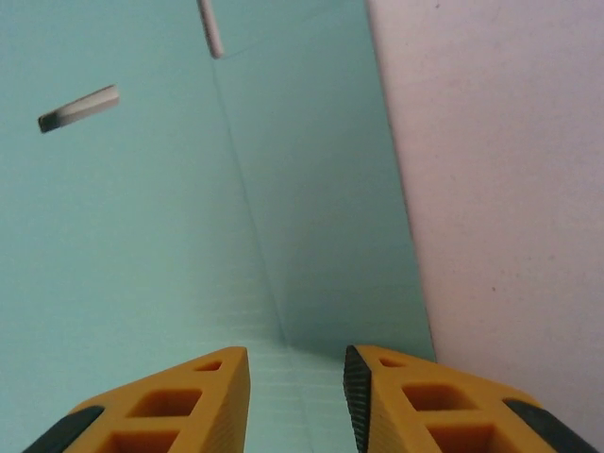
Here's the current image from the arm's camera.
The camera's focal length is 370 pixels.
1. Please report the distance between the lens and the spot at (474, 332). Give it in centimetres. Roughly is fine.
Around 8 cm.
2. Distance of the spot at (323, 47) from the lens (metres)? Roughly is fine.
It's about 0.08 m away.
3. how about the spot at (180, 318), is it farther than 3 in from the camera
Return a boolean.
True
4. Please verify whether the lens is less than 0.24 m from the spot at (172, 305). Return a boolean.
True
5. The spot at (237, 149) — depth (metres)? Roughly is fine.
About 0.09 m from the camera.
